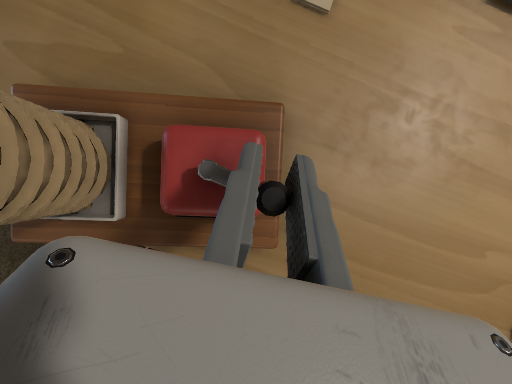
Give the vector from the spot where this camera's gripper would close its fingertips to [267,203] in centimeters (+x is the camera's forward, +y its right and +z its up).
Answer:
(-3.9, -0.7, -3.1)

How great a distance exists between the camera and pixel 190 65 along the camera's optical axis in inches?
8.83

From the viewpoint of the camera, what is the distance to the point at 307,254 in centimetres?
7.3

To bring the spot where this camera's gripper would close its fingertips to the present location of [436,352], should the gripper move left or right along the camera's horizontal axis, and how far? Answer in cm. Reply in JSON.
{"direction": "right", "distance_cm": 2.4}

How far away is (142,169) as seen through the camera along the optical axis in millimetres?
196

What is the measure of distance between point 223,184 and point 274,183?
4.7 cm

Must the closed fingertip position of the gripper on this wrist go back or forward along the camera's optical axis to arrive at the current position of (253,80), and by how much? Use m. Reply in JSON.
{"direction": "forward", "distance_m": 0.086}

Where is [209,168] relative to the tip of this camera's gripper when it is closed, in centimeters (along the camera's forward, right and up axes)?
(-0.2, -4.3, -1.1)

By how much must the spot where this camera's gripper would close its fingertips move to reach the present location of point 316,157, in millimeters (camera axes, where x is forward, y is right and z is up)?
(94, 53, 12)

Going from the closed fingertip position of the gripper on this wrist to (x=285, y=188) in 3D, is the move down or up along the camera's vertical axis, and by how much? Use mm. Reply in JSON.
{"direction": "down", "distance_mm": 24}

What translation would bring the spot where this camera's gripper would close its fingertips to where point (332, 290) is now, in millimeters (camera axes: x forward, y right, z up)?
(-93, 5, -49)

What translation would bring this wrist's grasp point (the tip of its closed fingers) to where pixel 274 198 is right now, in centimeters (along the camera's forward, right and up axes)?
(-3.9, -0.4, -2.9)

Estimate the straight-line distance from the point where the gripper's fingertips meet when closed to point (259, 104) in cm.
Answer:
8.0

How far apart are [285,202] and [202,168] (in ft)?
0.209

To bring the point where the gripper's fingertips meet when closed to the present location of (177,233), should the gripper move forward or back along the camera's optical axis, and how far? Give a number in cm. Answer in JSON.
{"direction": "forward", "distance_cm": 5.7}

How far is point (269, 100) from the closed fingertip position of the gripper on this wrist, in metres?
0.113

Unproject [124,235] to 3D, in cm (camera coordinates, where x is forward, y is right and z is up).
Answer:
(19.8, -11.9, -3.9)

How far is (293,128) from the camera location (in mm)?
234

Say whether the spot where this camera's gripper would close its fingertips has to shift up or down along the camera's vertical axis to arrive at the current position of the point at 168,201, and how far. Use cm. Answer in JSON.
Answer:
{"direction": "down", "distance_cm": 3.3}

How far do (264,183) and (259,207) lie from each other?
0.039ft
